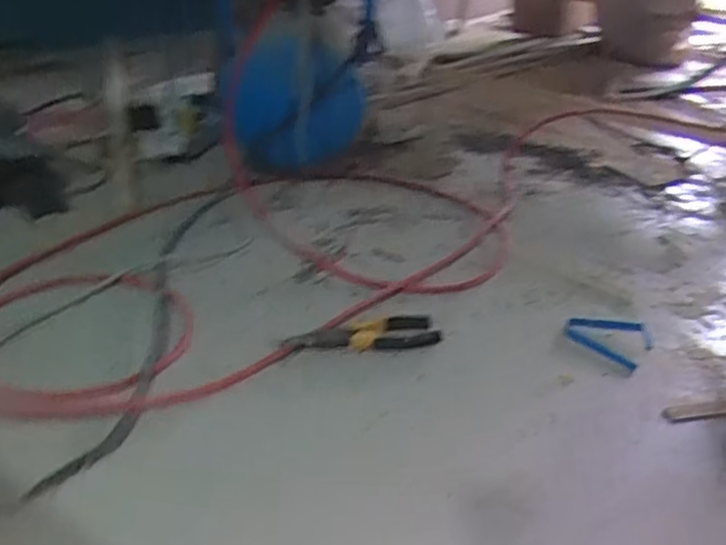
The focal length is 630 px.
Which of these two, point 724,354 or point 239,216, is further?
point 239,216

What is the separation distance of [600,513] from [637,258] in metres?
0.55

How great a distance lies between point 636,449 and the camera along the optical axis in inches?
25.07

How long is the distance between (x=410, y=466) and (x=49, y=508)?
12.18 inches

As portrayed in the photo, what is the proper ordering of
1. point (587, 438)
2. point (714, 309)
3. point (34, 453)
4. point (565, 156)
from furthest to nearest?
point (565, 156) > point (714, 309) > point (587, 438) > point (34, 453)

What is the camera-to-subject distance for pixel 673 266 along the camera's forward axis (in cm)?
100.6

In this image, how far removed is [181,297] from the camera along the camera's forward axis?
796 mm

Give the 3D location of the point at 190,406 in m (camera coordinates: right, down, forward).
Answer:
(-0.167, 0.130, 0.621)

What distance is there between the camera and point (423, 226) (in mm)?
1034

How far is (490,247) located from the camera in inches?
38.73

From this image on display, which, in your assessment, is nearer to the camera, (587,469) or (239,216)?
(587,469)

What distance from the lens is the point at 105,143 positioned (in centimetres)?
118.9

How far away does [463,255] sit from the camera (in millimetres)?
956

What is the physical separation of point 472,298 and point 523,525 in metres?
0.36

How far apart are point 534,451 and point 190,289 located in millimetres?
461

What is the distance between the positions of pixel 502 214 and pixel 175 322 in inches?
22.94

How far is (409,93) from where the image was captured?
167.0cm

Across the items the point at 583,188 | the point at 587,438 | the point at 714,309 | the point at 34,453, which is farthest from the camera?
the point at 583,188

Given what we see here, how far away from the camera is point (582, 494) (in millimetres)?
582

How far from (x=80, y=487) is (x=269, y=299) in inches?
13.52

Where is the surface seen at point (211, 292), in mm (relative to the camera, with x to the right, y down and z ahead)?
(-194, 26, 822)

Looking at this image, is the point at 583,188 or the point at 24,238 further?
the point at 583,188

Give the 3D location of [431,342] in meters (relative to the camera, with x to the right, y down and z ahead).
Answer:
(0.082, 0.084, 0.754)
